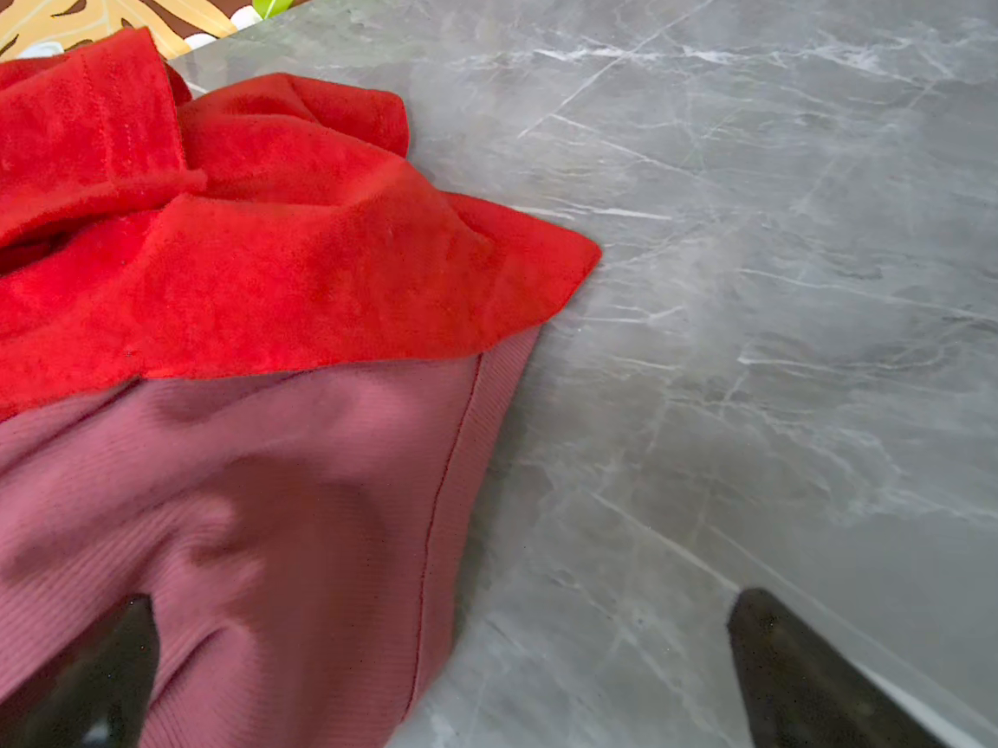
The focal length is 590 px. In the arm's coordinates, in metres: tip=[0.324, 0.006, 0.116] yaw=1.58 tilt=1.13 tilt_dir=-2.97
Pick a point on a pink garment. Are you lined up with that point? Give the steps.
Pink garment: pixel (269, 501)
Where the gripper would land if lowered straight down: (549, 683)
Gap right in the image ~ -0.052 m
Gap up in the image ~ 0.031 m
Image right, in the arm's axes = (cos(yaw), sin(yaw)) = (cos(1.58), sin(1.58)) = (-0.009, 1.000)
Image up, in the arm's axes = (-sin(yaw), cos(yaw)) = (-1.000, -0.009)
Move = gap right * image right + gap up * image up = -0.052 * (-0.009, 1.000) + 0.031 * (-1.000, -0.009) = (-0.031, -0.052) m
New position = tip + move = (0.324, 0.006) + (-0.031, -0.052) = (0.293, -0.046) m
Distance to move = sqrt((-0.031)**2 + (-0.052)**2) = 0.061 m
Lined up (within 0.02 m)? 0.061 >= 0.02, so no
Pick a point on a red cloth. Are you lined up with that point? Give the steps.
Red cloth: pixel (68, 231)
Where the gripper would land if lowered straight down: (549, 683)
Gap right in the image ~ -0.089 m
Gap up in the image ~ 0.085 m
Image right, in the arm's axes = (cos(yaw), sin(yaw)) = (cos(1.58), sin(1.58)) = (-0.009, 1.000)
Image up, in the arm's axes = (-sin(yaw), cos(yaw)) = (-1.000, -0.009)
Move = gap right * image right + gap up * image up = -0.089 * (-0.009, 1.000) + 0.085 * (-1.000, -0.009) = (-0.084, -0.090) m
New position = tip + move = (0.324, 0.006) + (-0.084, -0.090) = (0.240, -0.084) m
Distance to move = sqrt((-0.084)**2 + (-0.090)**2) = 0.123 m
Lined up (within 0.02 m)? 0.123 >= 0.02, so no
